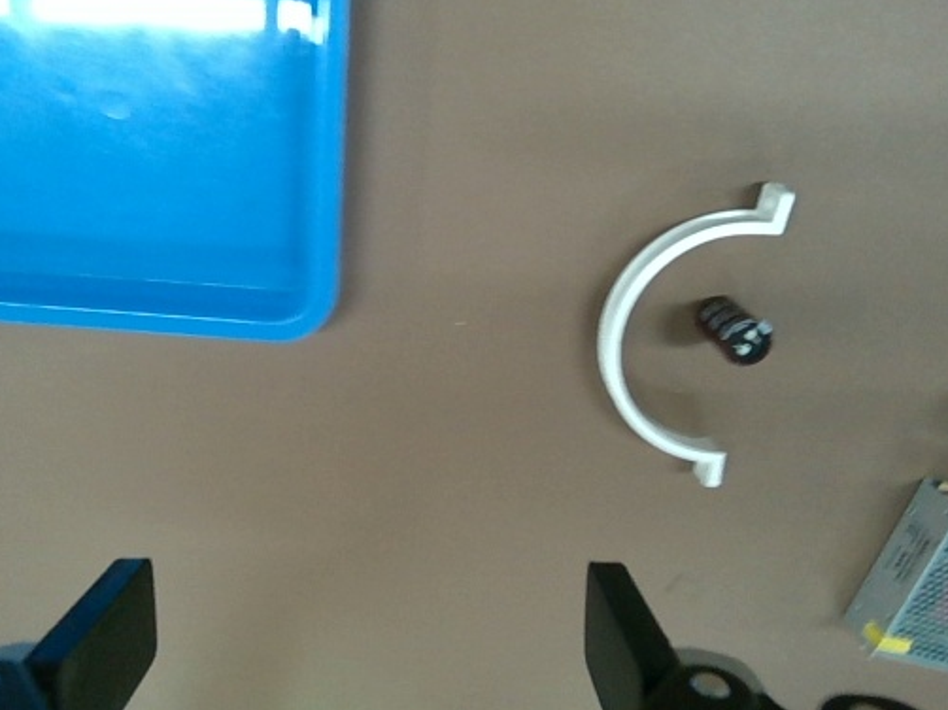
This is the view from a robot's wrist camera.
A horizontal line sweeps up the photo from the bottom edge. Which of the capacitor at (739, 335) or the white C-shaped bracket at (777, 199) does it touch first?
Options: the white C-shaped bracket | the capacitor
the capacitor
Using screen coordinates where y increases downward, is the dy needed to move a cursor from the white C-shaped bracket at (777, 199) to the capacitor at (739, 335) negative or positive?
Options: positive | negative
positive
